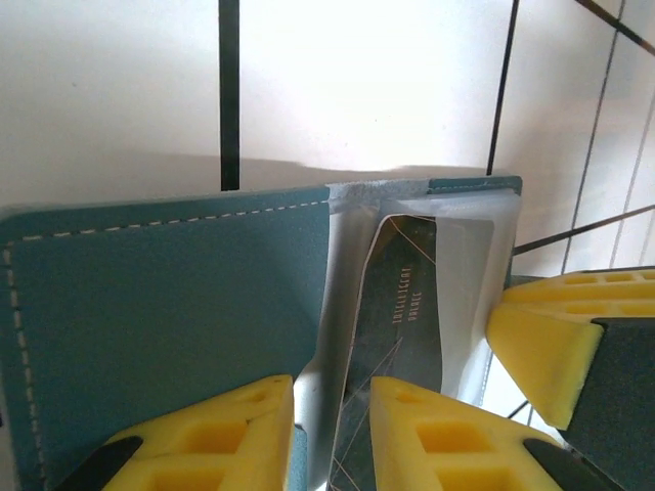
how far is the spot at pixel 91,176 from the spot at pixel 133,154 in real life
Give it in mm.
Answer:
~7 mm
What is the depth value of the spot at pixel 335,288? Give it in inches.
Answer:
~4.0 in
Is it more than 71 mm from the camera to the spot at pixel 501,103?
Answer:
yep
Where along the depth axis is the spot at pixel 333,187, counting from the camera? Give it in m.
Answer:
~0.094 m
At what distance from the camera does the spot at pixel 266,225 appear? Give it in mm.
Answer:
~77 mm
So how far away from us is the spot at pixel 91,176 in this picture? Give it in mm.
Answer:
~62 mm
